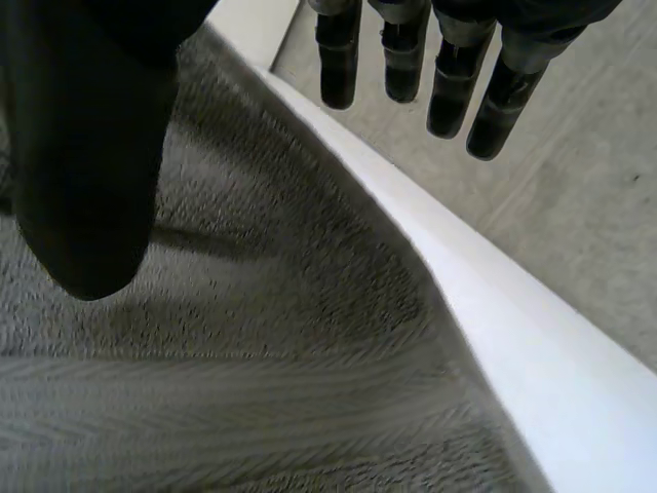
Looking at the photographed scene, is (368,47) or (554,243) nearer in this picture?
(554,243)

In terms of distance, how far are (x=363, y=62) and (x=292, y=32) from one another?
22.0 cm

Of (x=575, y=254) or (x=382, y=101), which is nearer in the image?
(x=575, y=254)

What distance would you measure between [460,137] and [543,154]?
0.12 metres

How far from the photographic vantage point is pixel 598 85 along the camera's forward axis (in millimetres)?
463

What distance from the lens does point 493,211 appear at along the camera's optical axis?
542 millimetres

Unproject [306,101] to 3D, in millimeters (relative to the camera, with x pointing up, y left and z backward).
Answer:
(270, 35, -770)

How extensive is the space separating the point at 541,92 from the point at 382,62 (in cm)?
26.8

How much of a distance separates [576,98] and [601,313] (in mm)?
255

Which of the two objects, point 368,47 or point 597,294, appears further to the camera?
point 368,47

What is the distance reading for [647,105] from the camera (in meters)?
0.43

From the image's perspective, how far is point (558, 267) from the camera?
487 mm

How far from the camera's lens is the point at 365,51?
27.44 inches

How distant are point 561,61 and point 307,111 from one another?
38.8cm

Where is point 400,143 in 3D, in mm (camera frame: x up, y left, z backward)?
(159, -121, -645)

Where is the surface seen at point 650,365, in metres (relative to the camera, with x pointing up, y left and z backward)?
(-0.129, -0.345, -0.424)

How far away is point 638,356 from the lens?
432mm

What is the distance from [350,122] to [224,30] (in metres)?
0.30

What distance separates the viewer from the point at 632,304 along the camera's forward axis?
43.6 cm

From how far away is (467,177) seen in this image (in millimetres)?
569

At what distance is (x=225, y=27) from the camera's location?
2.464 feet
